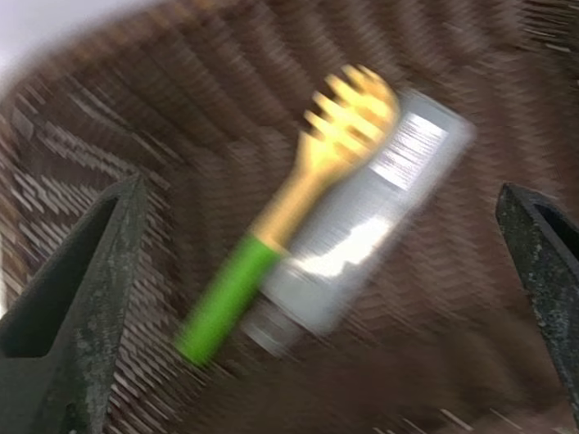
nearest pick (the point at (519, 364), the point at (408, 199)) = point at (519, 364)
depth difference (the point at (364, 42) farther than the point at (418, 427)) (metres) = 0.064
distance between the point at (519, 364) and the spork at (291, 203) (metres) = 0.123
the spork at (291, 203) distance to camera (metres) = 0.263
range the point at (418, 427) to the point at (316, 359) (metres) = 0.086
